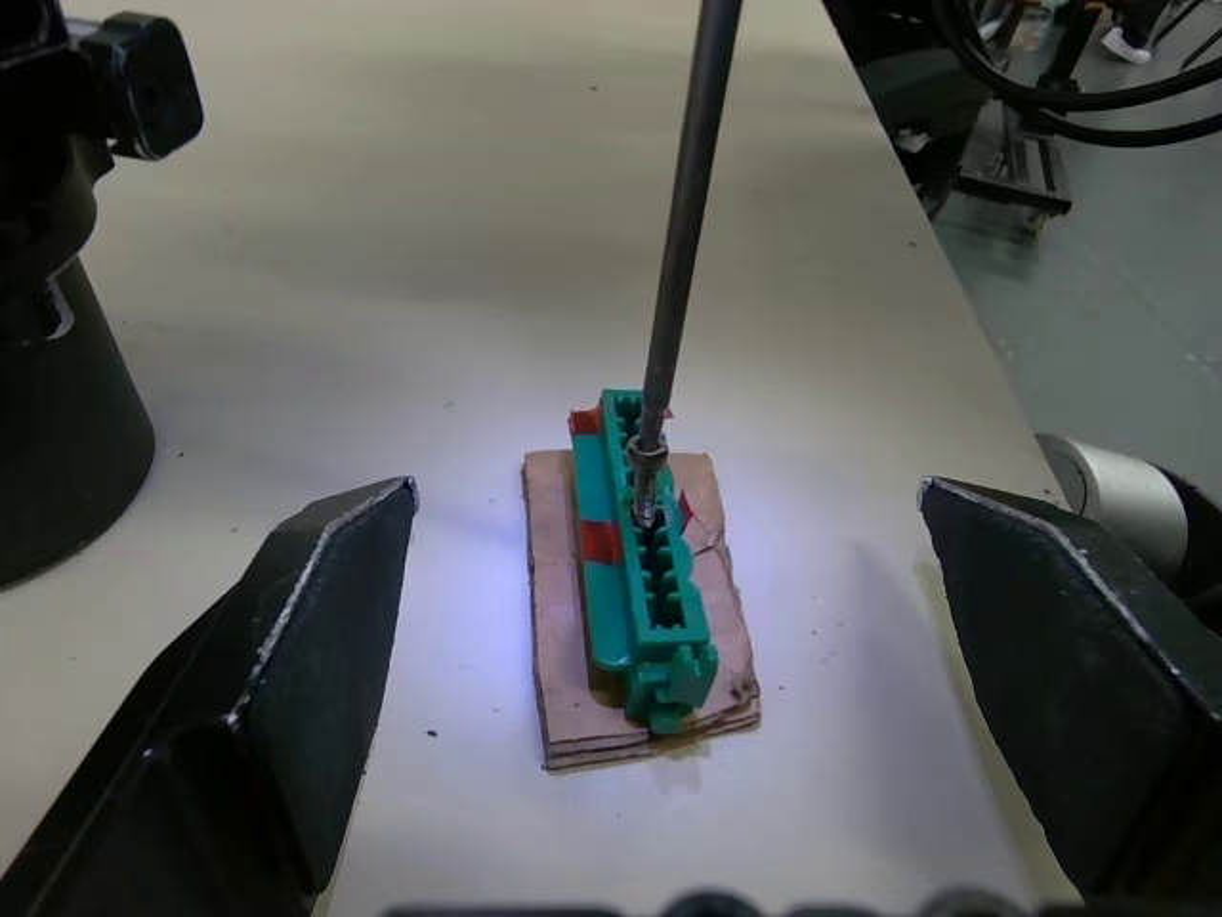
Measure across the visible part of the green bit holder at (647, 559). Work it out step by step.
Real span ≈ 1.4 cm
Edges: (583, 575), (689, 549)
Apparent span = √((689 − 583)² + (575 − 549)²) = 109 px
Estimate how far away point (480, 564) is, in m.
0.109
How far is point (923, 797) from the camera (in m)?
0.088
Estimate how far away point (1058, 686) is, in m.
0.071
